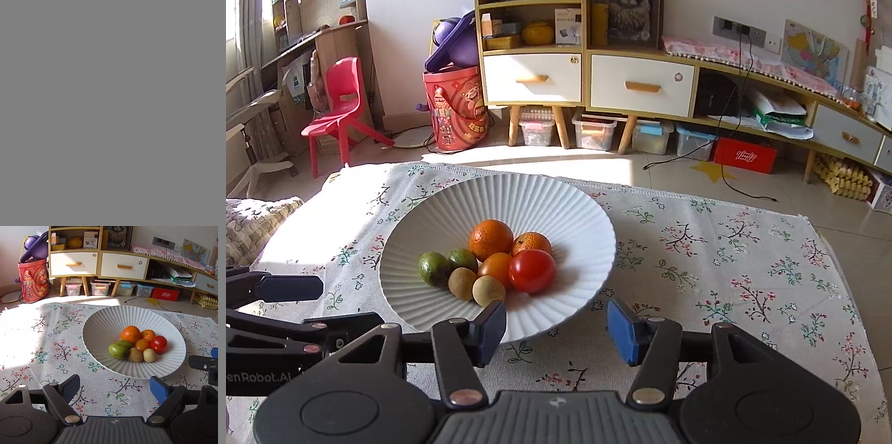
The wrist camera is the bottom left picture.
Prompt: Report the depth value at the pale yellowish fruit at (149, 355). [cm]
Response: 24.1 cm

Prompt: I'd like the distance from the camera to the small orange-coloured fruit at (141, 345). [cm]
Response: 26.6 cm

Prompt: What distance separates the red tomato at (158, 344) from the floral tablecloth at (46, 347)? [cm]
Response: 22.2 cm

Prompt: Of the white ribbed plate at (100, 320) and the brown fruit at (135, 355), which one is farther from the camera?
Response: the white ribbed plate

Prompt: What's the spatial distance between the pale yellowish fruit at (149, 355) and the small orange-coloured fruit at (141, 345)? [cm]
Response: 3.2 cm

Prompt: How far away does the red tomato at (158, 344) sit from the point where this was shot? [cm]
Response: 25.7 cm

